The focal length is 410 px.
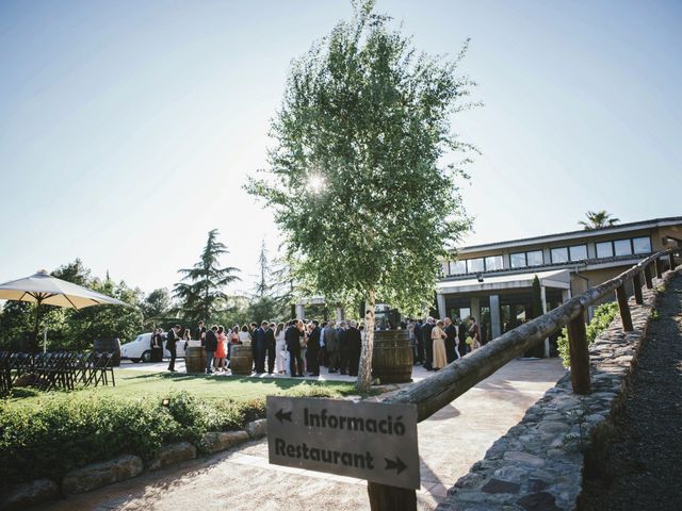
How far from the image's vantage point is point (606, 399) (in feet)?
11.9

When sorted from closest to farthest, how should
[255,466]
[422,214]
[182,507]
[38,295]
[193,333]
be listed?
[182,507] → [255,466] → [422,214] → [38,295] → [193,333]

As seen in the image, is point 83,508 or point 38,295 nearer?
point 83,508

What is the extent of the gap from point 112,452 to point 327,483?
2.66m

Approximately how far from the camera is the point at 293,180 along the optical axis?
961 centimetres

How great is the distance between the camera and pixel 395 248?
31.7ft

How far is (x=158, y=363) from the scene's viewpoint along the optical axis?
74.4ft

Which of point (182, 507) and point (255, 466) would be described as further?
point (255, 466)

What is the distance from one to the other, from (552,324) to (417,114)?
7606mm

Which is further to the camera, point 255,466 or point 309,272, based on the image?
point 309,272

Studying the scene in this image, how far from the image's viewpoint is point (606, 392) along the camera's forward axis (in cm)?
387

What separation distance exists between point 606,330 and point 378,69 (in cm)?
736

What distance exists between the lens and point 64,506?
160 inches

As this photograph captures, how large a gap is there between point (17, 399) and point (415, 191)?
9.48m

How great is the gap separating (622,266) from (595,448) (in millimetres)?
24459

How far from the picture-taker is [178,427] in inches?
219

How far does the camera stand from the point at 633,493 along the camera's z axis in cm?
248

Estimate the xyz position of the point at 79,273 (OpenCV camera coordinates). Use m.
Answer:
(-29.48, 1.98, 45.91)

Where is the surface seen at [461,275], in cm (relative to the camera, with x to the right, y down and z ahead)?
(803, 131, 2706)

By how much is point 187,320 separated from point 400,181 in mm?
35044

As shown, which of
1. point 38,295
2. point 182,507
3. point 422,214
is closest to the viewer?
point 182,507

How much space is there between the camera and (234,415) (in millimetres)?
6355

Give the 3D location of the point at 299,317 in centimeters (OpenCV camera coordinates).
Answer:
(-276, 420, 2745)
